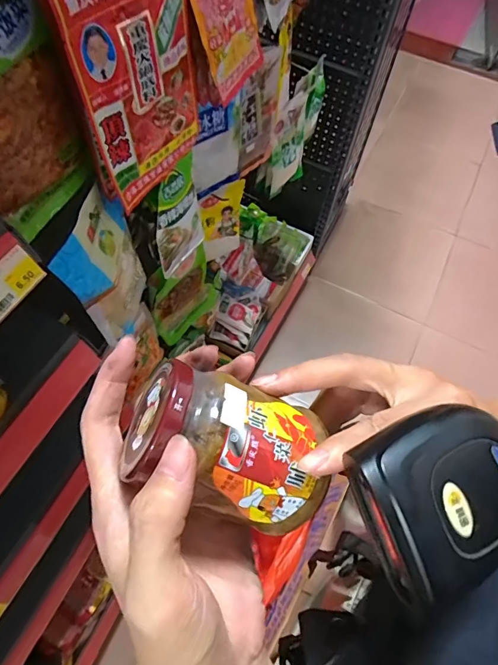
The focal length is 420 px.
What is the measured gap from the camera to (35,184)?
40.7 centimetres

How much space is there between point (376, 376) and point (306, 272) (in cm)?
121.9

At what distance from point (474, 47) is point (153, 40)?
2353 millimetres

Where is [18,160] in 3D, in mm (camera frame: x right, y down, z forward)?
(-206, -153, 377)

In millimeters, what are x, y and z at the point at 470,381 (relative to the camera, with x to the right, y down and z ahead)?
(776, 171, 1486)

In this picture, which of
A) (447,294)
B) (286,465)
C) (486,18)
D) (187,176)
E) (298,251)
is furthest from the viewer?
(486,18)

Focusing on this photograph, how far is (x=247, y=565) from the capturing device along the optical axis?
218 mm

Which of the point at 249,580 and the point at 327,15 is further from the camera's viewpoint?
the point at 327,15

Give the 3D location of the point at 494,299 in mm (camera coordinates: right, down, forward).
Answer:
(915, -122, 1578)

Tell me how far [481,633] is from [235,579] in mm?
174

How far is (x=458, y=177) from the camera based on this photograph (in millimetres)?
1798

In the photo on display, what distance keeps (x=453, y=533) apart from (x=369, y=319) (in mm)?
1393

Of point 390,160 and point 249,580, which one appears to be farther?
point 390,160

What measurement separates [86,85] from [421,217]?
5.290 ft

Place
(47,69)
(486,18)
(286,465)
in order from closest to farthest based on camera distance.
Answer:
(286,465), (47,69), (486,18)

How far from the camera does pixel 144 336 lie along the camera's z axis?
722mm

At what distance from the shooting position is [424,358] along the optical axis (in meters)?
1.497

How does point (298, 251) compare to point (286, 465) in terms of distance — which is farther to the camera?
point (298, 251)

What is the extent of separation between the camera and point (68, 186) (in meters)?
0.443

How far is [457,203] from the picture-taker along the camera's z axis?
1742 millimetres

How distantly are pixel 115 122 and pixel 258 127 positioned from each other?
39.4 cm

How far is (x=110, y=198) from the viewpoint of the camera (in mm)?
495

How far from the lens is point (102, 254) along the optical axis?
0.486m
